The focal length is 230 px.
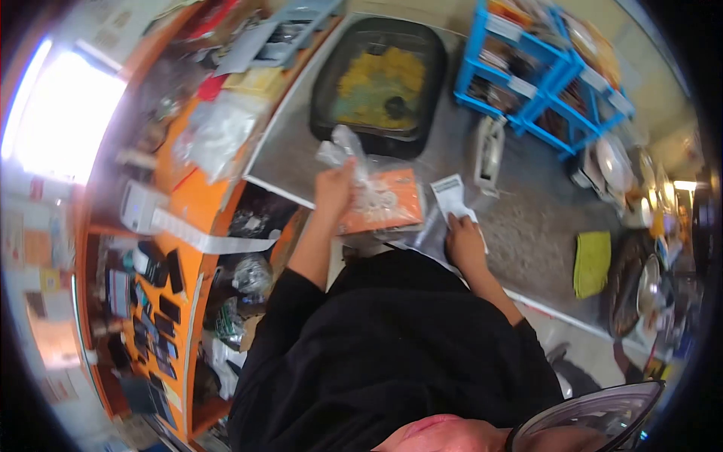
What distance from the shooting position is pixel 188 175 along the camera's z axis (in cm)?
67.8

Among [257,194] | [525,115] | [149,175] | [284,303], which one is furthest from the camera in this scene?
[257,194]

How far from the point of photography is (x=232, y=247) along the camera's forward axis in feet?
2.569

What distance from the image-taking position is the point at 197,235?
0.650 metres

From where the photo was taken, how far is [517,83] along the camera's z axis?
0.342 m

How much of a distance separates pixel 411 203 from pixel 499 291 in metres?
0.252

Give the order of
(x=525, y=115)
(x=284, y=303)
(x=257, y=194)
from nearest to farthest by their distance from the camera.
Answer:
(x=284, y=303) < (x=525, y=115) < (x=257, y=194)

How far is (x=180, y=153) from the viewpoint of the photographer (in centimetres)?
67.0

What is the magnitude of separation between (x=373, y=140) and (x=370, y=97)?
0.130 meters

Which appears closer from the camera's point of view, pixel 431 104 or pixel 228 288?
pixel 431 104

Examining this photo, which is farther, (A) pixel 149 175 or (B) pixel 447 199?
(A) pixel 149 175

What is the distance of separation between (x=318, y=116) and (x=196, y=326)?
85.4 centimetres

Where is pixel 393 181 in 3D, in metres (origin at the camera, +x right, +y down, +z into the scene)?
(0.072, -0.083, 0.442)

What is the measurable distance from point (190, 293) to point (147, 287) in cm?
29.6

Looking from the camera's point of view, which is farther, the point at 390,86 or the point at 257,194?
the point at 257,194

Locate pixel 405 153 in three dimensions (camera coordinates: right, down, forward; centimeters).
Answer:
(11.9, -17.3, 54.3)

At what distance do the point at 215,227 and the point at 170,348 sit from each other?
59.8cm

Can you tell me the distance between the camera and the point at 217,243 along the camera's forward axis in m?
0.693

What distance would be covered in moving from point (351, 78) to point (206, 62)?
27.92 inches

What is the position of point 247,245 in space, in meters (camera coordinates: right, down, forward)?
(-0.454, 0.089, 0.891)

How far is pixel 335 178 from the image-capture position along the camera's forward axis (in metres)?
0.392

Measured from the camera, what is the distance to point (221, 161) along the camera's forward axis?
0.627 m

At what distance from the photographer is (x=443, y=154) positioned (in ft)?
1.850
